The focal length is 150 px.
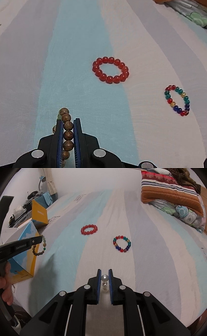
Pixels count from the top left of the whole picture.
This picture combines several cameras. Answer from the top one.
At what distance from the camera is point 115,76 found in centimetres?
28.9

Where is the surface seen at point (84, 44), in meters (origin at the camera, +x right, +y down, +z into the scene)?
(-0.043, -0.093, 0.352)

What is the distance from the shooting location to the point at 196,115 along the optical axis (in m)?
0.272

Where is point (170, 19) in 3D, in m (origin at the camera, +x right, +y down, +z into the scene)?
(0.314, -0.280, 0.600)

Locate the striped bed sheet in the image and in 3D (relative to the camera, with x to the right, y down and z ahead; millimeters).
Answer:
(76, 29), at (-68, -147, 393)

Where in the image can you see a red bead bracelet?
(110, 70)

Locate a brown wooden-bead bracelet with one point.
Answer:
(66, 134)

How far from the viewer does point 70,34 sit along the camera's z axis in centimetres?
37.5

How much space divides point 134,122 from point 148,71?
132 millimetres

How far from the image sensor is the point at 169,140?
22.8 centimetres

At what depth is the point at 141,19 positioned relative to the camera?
0.521m

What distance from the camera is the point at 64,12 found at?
0.458 meters

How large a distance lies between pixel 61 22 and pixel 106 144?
36.1cm

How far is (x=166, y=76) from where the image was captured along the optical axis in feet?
1.073

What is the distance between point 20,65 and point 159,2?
77.3 cm

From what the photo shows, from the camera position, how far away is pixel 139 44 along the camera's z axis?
0.397 meters

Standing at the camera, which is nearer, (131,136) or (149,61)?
(131,136)

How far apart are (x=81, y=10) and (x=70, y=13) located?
0.158 ft

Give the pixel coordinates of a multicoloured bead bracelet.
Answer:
(177, 100)

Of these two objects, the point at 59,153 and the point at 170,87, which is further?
the point at 170,87

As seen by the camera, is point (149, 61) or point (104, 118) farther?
point (149, 61)
